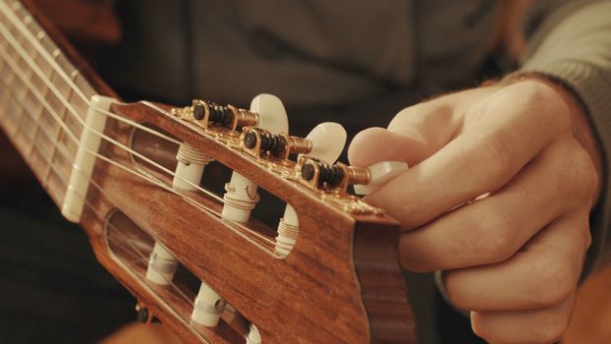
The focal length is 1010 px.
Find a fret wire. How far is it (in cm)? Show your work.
Location: (56, 141)
Edge pixels: (45, 185), (71, 88)
Span in pixels = sqrt((71 - 45)^2 + (185 - 88)^2) = 100 px
Real span: about 4.7 cm
Distance from the camera = focal length * real span / span in pixels = 1010 * 4.7 / 100 = 47.5 cm
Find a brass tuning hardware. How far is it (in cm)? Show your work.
Location: (217, 115)
Edge pixels: (172, 110), (257, 120)
Span in pixels = sqrt((257 - 172)^2 + (120 - 110)^2) = 86 px
Real span: about 3.2 cm
Distance from the camera = focal length * real span / span in pixels = 1010 * 3.2 / 86 = 37.6 cm
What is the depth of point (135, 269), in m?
0.416
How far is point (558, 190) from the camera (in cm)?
37.7
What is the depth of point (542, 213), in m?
0.369
